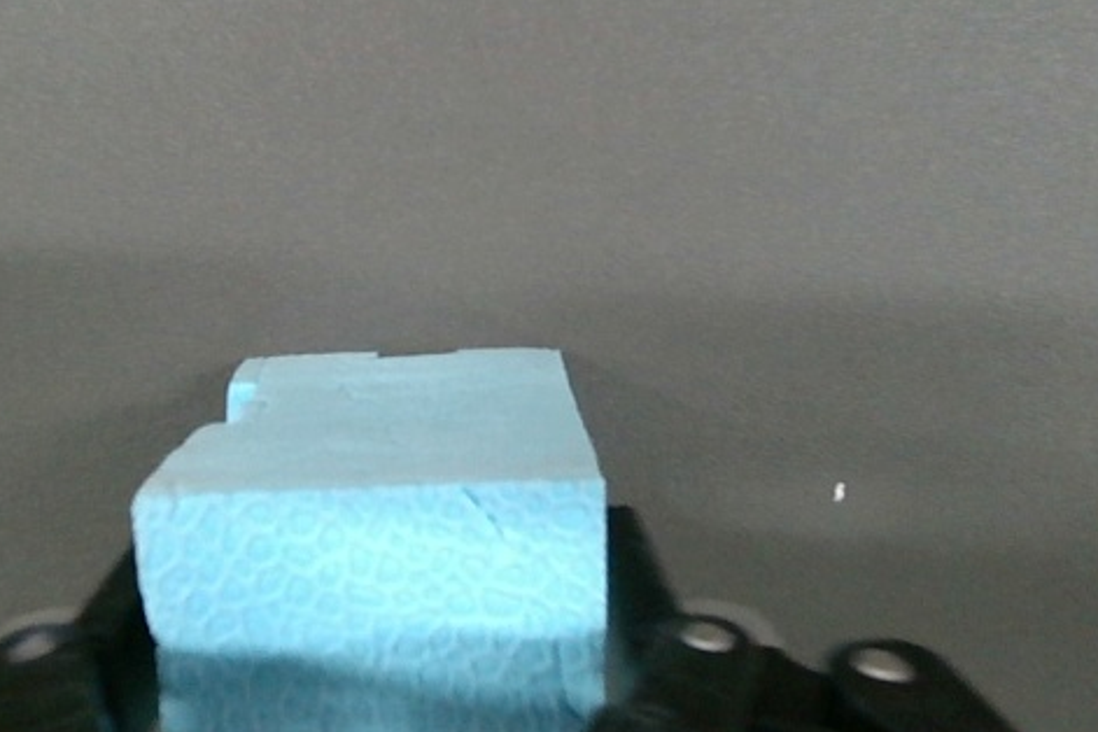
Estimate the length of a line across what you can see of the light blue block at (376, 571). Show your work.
Real span ≈ 6.1 cm
Edge pixels: (138, 571), (604, 571)
Span in pixels = 604 − 138 = 466 px
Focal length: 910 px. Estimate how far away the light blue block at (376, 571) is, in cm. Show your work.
Distance from the camera = focal length × real span ÷ span in pixels = 910 × 6.1 ÷ 466 = 11.9 cm
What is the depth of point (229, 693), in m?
0.121
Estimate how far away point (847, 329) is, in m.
0.173
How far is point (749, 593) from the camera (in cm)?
18.0
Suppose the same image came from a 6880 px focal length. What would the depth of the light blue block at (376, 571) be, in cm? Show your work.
Distance from the camera = focal length × real span ÷ span in pixels = 6880 × 6.1 ÷ 466 = 90.1 cm
